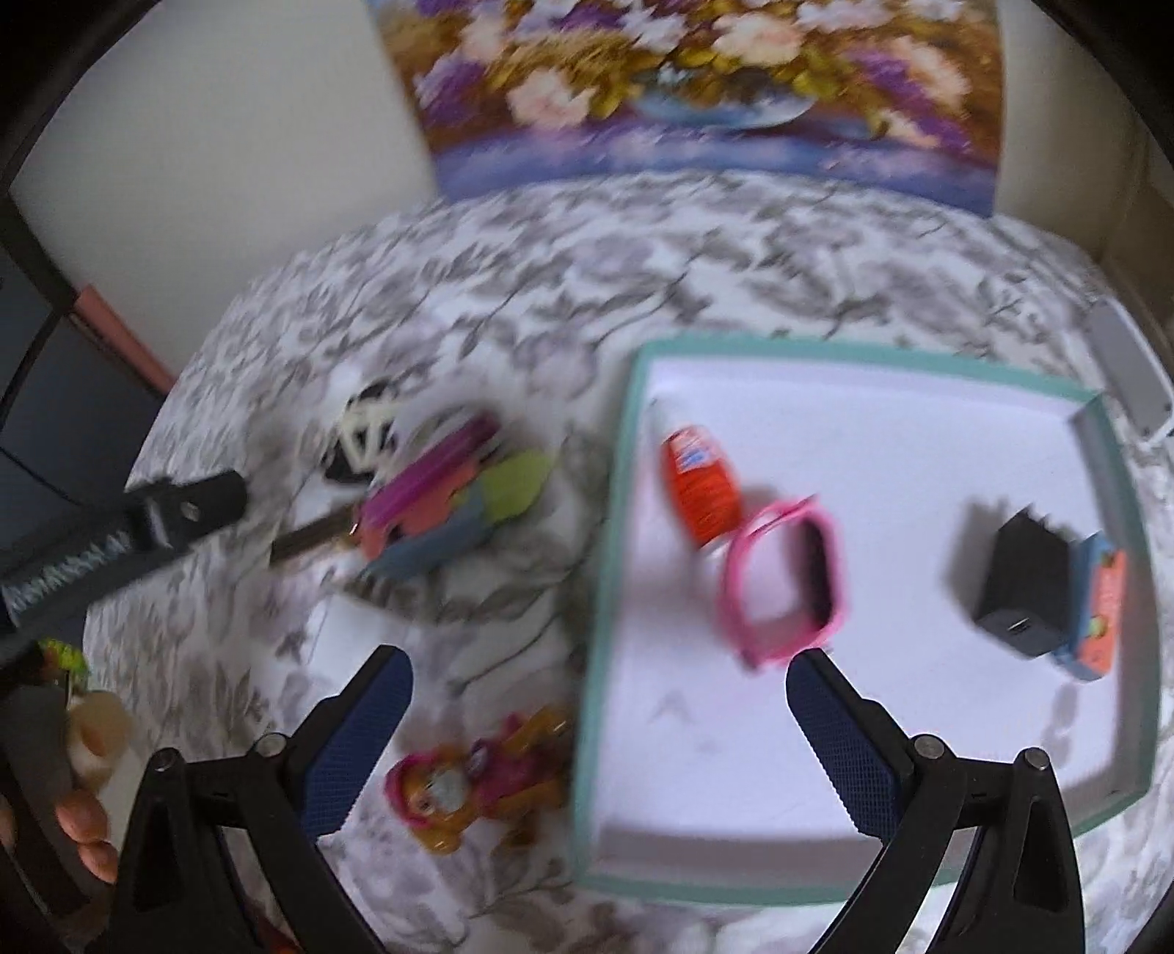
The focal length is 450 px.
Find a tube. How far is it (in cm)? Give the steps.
Pixel: (701, 485)
Opposite edges: (663, 479), (724, 456)
Apparent size = √((724 − 663)² + (479 − 456)²) = 65 px
Physical size ≈ 2.7 cm
Depth = focal length × physical size / apparent size = 450 × 2.7 / 65 = 18.7 cm
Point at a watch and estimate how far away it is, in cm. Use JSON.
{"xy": [789, 580], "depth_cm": 16.9}
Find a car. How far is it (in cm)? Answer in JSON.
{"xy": [364, 441], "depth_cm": 21.0}
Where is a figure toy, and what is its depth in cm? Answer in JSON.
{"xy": [470, 786], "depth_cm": 14.3}
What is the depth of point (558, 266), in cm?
28.2
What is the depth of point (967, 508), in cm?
15.8
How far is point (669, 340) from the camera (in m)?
0.197
